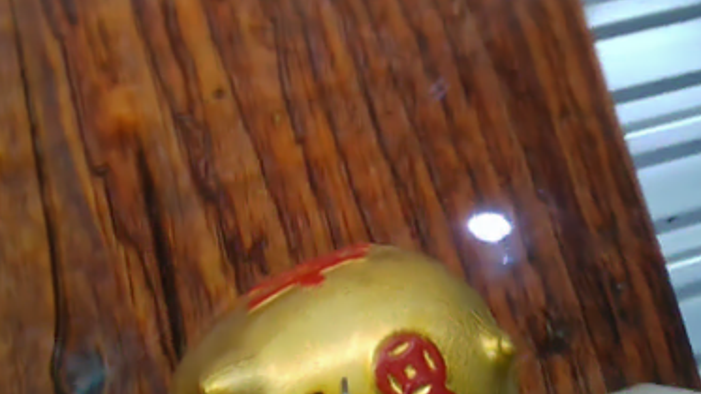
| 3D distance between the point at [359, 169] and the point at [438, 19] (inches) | 3.9 |
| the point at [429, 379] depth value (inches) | 13.0 |
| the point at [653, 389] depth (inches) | 18.0 |
